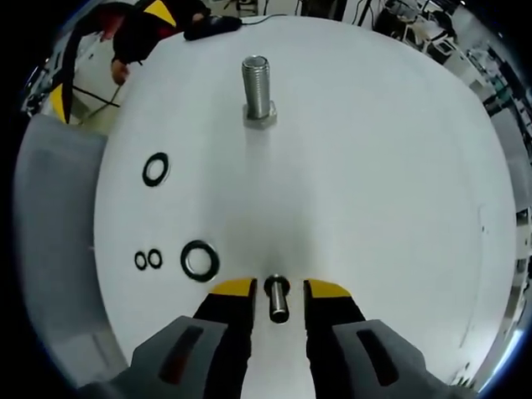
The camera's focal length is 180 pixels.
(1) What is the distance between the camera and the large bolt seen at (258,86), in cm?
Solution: 11.1cm
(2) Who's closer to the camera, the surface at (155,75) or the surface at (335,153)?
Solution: the surface at (335,153)
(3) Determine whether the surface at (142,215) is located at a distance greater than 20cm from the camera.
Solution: no
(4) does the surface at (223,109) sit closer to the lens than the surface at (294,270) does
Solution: no
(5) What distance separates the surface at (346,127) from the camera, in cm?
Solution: 15.5cm
